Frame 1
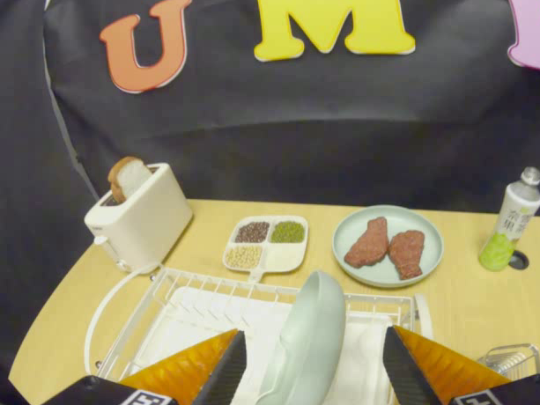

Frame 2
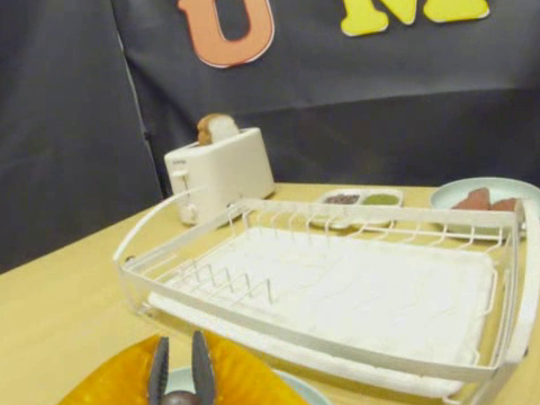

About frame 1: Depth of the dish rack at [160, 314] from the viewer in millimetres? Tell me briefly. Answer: Around 443 millimetres.
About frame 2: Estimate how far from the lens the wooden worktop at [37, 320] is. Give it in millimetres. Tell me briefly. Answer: The depth is 402 millimetres.
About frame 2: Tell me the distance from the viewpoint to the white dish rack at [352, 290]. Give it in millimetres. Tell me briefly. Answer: Roughly 383 millimetres from the viewpoint.
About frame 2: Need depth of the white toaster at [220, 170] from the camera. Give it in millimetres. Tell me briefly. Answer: 645 millimetres from the camera.
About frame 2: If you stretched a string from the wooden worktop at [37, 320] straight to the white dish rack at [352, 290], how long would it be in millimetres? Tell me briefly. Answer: Estimated: 414 millimetres.
